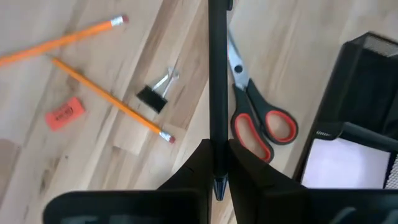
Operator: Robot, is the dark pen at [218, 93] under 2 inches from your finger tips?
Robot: Yes.
